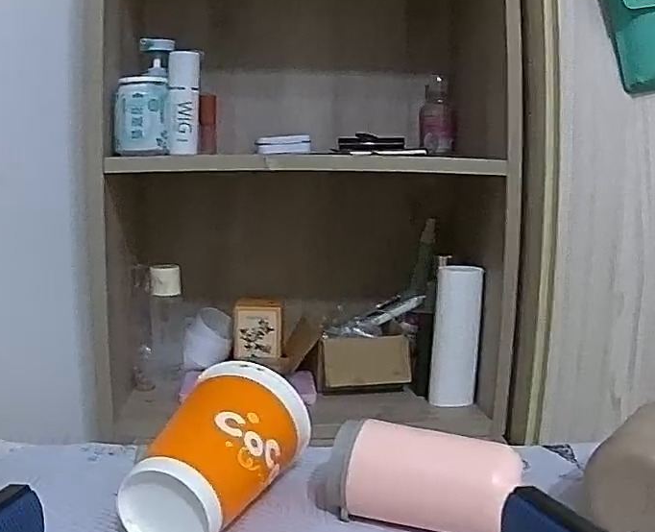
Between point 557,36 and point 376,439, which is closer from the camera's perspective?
point 376,439

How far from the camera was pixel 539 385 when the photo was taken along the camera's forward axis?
2.600 feet

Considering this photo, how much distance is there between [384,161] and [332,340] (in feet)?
0.850

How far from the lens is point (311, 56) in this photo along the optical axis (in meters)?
1.048

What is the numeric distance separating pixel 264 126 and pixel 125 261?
315 mm

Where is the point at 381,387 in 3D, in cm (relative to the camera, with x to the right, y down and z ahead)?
(7.4, 16.2, 96.1)

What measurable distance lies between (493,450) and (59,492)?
0.289 m

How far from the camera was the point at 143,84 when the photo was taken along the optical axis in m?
0.783

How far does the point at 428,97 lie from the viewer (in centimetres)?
106.1

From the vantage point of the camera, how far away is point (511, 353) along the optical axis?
853 mm

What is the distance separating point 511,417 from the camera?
0.856 meters

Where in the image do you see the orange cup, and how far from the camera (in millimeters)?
[218, 472], 387 millimeters

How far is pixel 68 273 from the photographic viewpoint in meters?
1.124

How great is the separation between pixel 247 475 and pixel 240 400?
0.184 feet

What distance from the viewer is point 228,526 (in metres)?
0.399

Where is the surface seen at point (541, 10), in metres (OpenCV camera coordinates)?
(0.244, -0.291, 0.756)

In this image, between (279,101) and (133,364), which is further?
(279,101)
